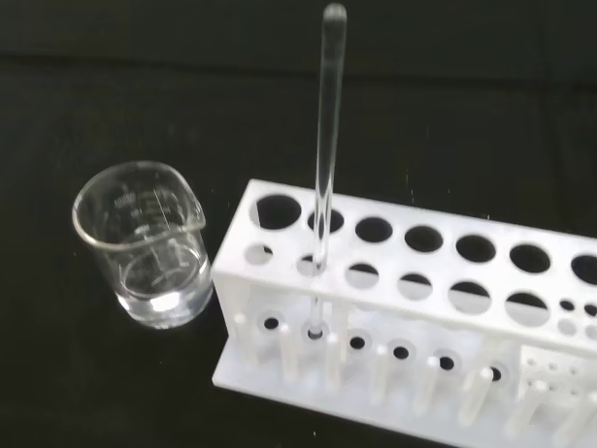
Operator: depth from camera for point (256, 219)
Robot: It's about 35.9 cm away.
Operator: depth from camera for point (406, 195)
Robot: It's about 46.8 cm away.
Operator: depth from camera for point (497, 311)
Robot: It's about 30.0 cm away.
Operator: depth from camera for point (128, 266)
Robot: It's about 35.5 cm away.
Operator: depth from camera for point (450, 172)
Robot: It's about 48.1 cm away.
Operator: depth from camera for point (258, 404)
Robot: It's about 36.8 cm away.
